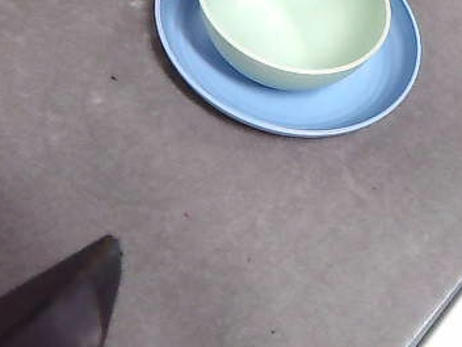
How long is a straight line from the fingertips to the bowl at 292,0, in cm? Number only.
37.0
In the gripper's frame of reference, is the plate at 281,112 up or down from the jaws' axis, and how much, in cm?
down 7.8
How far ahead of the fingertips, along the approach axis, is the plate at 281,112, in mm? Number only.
281
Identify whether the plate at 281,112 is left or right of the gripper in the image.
left
